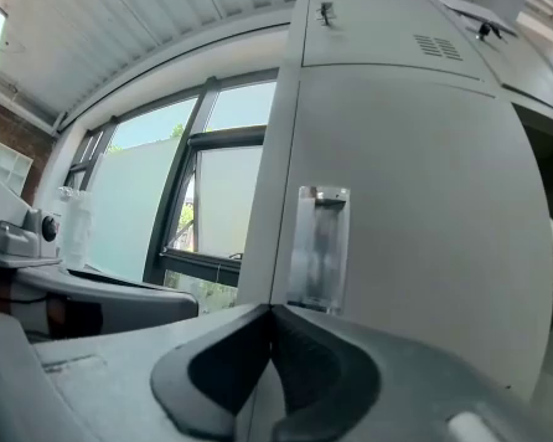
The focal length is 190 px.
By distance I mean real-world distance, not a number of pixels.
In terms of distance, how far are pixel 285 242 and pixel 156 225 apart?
1.253 meters

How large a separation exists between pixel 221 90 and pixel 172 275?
164.4 cm

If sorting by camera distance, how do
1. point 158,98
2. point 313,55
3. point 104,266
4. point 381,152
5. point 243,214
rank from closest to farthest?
point 381,152 → point 313,55 → point 243,214 → point 104,266 → point 158,98

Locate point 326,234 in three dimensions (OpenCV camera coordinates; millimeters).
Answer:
(39, 10, 144)

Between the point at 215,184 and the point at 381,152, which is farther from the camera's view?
the point at 215,184

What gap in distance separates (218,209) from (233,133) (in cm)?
52.4

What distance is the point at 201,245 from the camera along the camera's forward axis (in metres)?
1.240

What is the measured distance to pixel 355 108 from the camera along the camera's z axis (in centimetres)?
16.8

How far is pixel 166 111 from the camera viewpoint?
161.7 centimetres

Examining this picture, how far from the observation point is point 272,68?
4.228 ft

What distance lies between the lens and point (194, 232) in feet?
4.169

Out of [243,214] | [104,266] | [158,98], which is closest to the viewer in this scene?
[243,214]

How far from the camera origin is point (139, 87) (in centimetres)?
144.3

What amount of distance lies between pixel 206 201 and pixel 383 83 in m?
1.268

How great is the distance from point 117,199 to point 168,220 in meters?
0.911

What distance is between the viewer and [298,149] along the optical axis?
173mm

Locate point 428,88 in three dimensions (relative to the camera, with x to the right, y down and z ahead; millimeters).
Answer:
(177, -149, 151)

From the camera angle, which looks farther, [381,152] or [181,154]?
[181,154]

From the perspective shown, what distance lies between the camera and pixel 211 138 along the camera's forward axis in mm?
1195

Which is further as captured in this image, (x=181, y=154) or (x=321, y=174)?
(x=181, y=154)

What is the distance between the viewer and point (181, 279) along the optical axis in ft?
4.240

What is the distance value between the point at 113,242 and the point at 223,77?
1.821 metres

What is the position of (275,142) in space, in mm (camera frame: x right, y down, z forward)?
(0, -81, 182)
